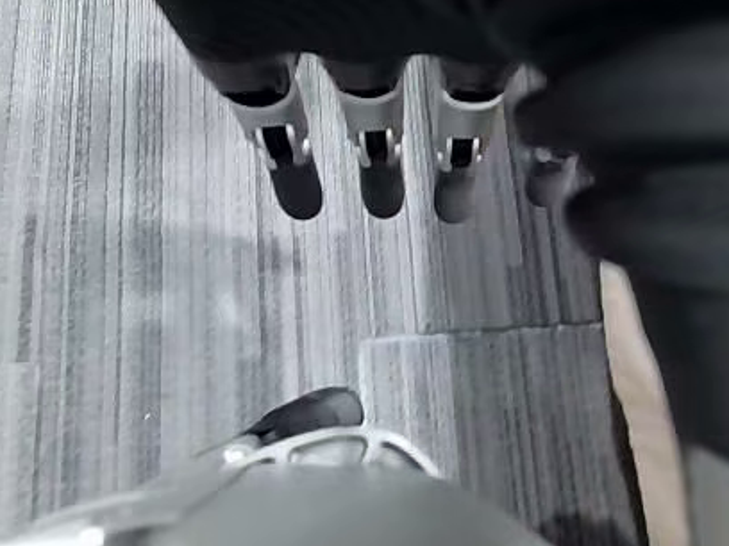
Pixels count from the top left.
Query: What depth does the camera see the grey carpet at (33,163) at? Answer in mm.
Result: The depth is 539 millimeters.
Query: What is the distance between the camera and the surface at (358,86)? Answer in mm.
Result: 138 millimeters.
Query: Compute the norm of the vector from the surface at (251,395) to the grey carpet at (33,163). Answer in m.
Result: They're about 0.304 meters apart.
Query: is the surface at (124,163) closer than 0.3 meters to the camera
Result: no
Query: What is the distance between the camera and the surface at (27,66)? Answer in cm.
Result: Estimated at 54.9 centimeters.
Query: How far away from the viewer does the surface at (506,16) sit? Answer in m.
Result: I'd estimate 0.062 meters.
